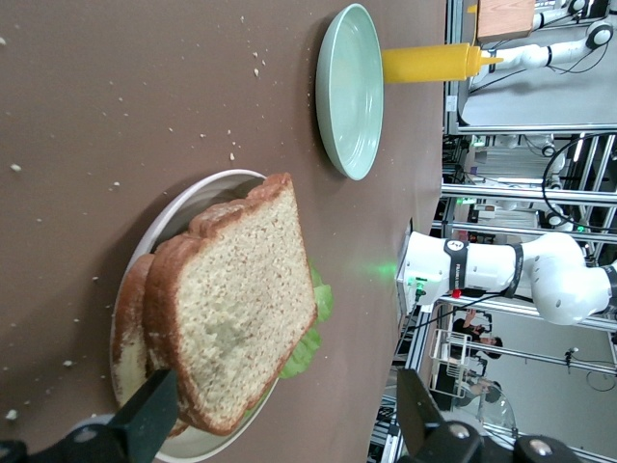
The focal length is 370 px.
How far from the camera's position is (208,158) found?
263 millimetres

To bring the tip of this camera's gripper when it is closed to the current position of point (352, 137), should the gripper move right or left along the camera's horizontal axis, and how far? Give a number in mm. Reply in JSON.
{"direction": "right", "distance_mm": 65}

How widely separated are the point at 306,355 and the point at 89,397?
0.163 metres

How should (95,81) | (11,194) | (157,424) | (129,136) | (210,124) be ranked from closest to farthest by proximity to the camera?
(157,424) < (11,194) < (95,81) < (129,136) < (210,124)

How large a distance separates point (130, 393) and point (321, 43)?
0.375m

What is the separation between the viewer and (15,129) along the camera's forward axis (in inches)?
6.13

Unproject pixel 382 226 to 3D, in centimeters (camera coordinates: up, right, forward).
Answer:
(1.8, 13.6, 72.3)

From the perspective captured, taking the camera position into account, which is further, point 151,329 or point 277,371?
point 277,371

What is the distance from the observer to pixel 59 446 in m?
0.100

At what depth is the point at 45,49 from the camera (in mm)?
163

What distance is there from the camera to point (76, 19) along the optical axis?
6.84 inches

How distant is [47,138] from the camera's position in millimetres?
167

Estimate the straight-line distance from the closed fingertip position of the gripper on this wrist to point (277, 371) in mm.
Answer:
84

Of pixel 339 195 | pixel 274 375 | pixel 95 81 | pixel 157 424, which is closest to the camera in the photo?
pixel 157 424

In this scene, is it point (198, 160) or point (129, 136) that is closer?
point (129, 136)

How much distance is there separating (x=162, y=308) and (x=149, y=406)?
45 mm

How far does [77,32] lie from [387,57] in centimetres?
45.8

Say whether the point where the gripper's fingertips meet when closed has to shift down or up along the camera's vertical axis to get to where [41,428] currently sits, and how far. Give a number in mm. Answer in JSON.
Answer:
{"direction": "down", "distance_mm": 30}

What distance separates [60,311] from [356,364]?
54.5cm

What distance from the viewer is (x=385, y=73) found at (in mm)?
556

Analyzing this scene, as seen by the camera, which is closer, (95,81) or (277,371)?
(95,81)

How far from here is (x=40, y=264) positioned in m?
0.170

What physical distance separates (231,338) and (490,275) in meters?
0.812

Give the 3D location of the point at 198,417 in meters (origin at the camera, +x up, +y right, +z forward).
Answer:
(-0.087, -0.054, 0.178)

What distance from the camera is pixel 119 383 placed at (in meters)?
0.177

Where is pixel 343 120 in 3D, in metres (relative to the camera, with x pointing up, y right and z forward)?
(0.145, 0.040, 0.468)

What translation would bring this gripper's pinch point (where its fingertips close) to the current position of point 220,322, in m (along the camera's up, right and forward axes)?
(0.018, -0.036, 0.024)
